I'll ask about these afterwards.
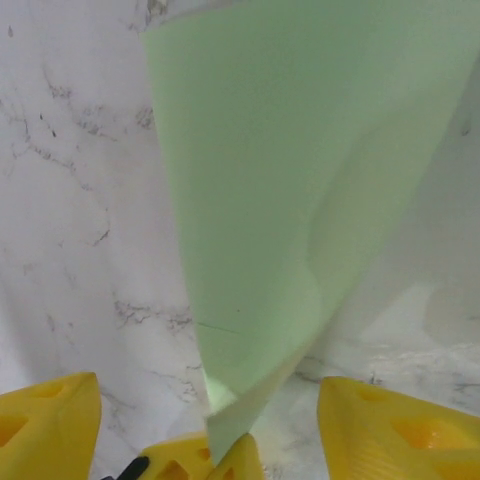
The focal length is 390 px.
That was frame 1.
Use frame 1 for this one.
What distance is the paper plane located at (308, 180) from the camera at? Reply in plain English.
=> Its depth is about 103 millimeters.
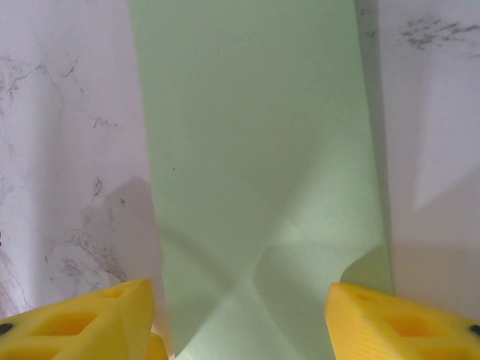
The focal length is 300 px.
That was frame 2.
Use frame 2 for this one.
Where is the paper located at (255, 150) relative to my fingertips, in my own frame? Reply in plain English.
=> It's 4 millimeters to the right, 39 millimeters up and 29 millimeters forward.
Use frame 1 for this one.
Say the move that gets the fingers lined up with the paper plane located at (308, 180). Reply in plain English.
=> Move 26 millimeters to the right and 43 millimeters up.
